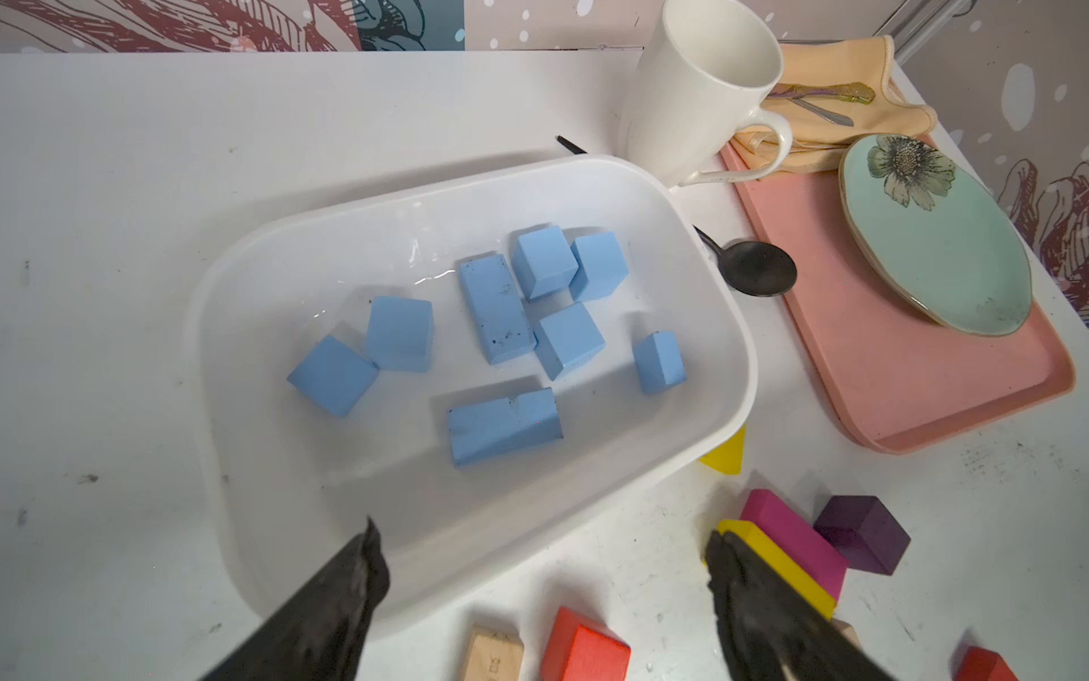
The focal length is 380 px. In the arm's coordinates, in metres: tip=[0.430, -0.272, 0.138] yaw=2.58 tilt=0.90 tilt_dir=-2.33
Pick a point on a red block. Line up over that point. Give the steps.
Red block: at (587, 654)
Where the gripper would land: (487, 527)
Error right in the picture ~ 0.045 m
Error up in the picture ~ -0.049 m
Picture right, in the arm's axes = (cos(yaw), sin(yaw)) = (cos(2.58), sin(2.58)) = (-0.846, 0.533)
Picture up, in the arm's axes = (-sin(yaw), cos(yaw)) = (-0.533, -0.846)
Move = error right * picture right + error up * picture up = 0.045 * (-0.846, 0.533) + (-0.049) * (-0.533, -0.846) = (-0.012, 0.065) m
Goal = tip + move = (0.430, -0.272) + (-0.012, 0.065) = (0.418, -0.207) m
Length of the move = sqrt((-0.012)**2 + 0.065**2) = 0.066 m
Lined up already (within 0.02 m)? 0.066 >= 0.02, so no
